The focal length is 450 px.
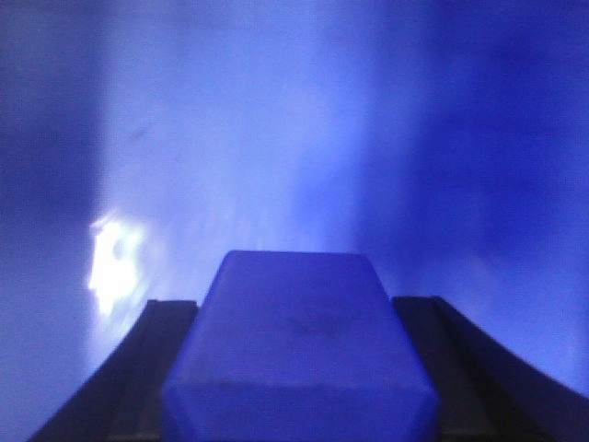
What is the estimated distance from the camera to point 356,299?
0.310 feet

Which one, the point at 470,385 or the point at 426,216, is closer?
the point at 470,385

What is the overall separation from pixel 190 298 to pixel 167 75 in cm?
10.2

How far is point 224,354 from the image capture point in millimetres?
77

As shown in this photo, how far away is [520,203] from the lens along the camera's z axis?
22.0 cm

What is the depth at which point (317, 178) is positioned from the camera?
212 mm

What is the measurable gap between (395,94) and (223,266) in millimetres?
136

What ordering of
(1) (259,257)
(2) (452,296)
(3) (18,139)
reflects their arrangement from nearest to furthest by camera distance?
(1) (259,257) < (3) (18,139) < (2) (452,296)

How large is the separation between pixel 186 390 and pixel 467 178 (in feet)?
0.602

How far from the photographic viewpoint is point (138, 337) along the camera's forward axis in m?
0.093

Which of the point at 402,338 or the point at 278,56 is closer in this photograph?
the point at 402,338

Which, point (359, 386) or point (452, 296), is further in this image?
point (452, 296)

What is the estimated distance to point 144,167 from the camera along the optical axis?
8.08 inches

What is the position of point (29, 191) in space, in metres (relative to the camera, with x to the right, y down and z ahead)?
(-0.117, -0.006, 0.202)

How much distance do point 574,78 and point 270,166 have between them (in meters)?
0.148

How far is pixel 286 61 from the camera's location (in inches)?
8.08

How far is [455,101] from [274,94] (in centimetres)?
8.4

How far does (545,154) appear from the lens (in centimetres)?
21.8

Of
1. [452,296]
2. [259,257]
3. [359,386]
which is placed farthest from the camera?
[452,296]

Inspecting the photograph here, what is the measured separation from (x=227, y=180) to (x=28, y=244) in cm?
9.3

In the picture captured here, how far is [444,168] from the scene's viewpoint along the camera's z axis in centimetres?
21.6

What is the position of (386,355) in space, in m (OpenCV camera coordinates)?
(0.015, 0.025, 0.076)

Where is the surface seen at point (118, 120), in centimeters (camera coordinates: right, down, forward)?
(-7.8, -3.8, 20.2)
